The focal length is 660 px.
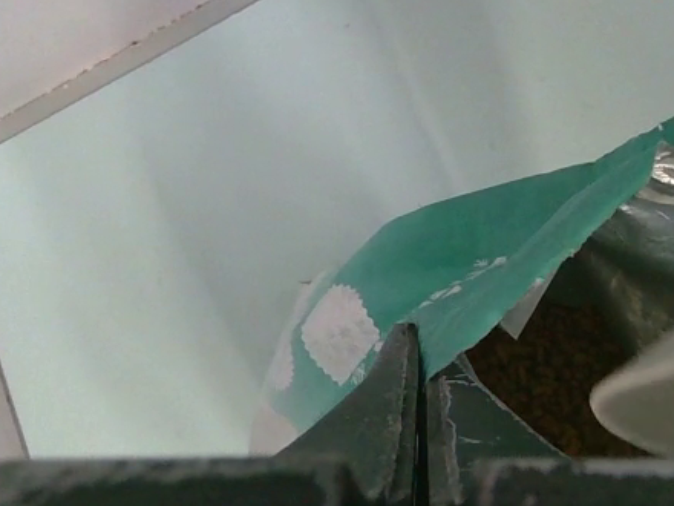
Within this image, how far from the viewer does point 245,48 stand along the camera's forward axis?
0.55 m

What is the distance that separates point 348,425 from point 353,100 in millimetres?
444

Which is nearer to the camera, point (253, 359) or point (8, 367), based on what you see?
point (253, 359)

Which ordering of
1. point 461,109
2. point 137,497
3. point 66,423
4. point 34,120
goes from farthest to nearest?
point 34,120 > point 66,423 > point 461,109 > point 137,497

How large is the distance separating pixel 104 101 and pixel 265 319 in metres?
0.23

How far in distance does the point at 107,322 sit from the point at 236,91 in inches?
8.46

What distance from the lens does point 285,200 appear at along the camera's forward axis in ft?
1.71

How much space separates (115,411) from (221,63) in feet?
0.96

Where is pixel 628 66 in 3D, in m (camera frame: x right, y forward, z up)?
(0.205, 0.440, 0.132)

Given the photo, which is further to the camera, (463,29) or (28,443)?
(28,443)

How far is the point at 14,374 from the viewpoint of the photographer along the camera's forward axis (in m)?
0.59

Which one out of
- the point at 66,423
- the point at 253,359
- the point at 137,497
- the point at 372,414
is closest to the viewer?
the point at 137,497

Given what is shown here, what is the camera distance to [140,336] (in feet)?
1.82

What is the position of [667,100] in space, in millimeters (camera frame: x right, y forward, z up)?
(229, 429, 106)

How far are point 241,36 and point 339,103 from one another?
0.10 metres

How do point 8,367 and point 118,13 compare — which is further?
point 8,367

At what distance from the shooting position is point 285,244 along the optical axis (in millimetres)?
519

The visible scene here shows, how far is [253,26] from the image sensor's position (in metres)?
0.55

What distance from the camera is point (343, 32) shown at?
0.52 metres

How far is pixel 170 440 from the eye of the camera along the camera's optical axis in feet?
1.77

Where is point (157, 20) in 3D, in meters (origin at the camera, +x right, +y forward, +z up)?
(-0.147, 0.575, 0.193)

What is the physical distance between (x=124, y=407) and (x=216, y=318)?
0.11 m

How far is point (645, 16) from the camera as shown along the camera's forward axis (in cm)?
43.9
